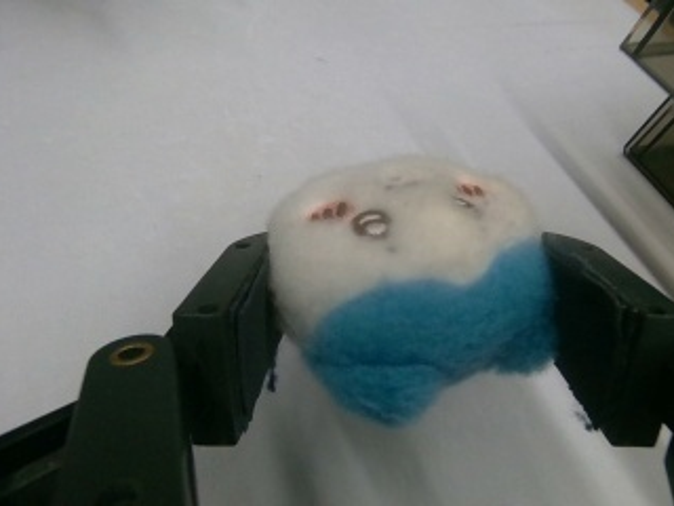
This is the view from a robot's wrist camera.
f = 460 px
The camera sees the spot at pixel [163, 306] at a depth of 0.138 m.
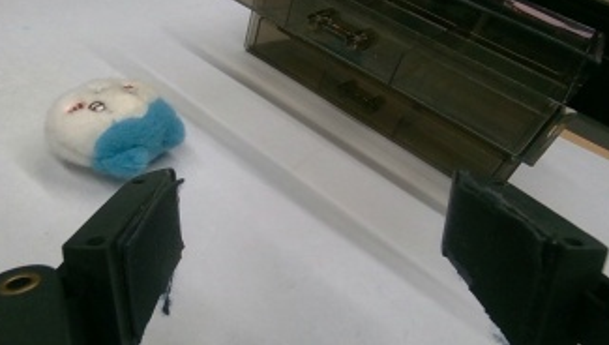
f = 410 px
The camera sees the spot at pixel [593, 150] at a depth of 0.455 m.
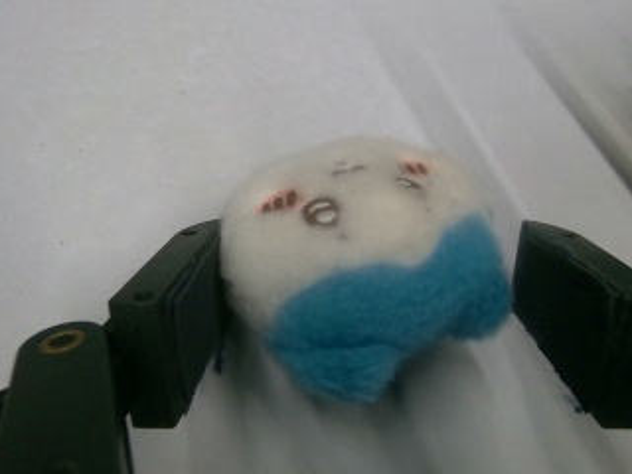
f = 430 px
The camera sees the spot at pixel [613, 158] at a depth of 0.160 m.
